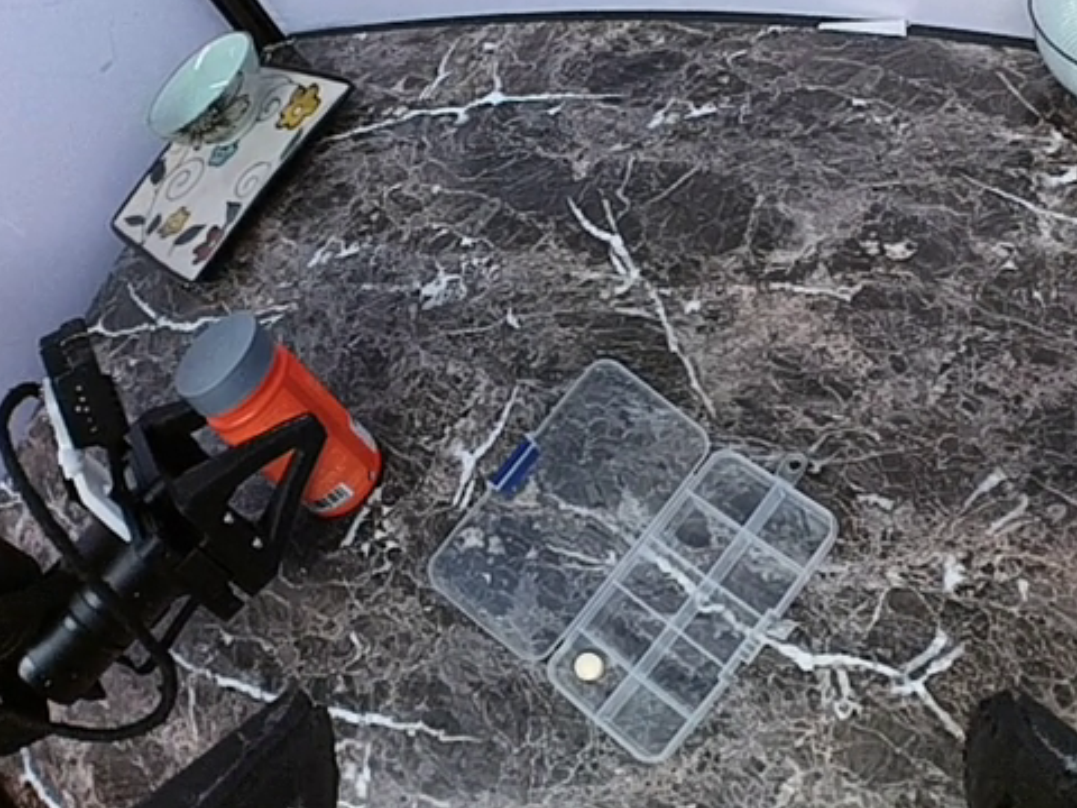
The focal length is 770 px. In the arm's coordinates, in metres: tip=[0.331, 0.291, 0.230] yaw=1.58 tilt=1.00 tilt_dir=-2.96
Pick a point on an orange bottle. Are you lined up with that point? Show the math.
Orange bottle: pixel (243, 378)
Where the gripper would land, going straight down: (795, 754)
Gap right in the picture ~ -0.217 m
Gap up in the picture ~ 0.145 m
Picture right, in the arm's axes = (cos(yaw), sin(yaw)) = (cos(1.58), sin(1.58)) = (-0.009, 1.000)
Picture up, in the arm's axes = (-sin(yaw), cos(yaw)) = (-1.000, -0.009)
Move = gap right * picture right + gap up * picture up = -0.217 * (-0.009, 1.000) + 0.145 * (-1.000, -0.009) = (-0.143, -0.218) m
Target = tip + move = (0.331, 0.291) + (-0.143, -0.218) = (0.188, 0.073) m
Length of the move = sqrt((-0.143)**2 + (-0.218)**2) = 0.261 m
Lined up (within 0.02 m)? 0.261 >= 0.02, so no
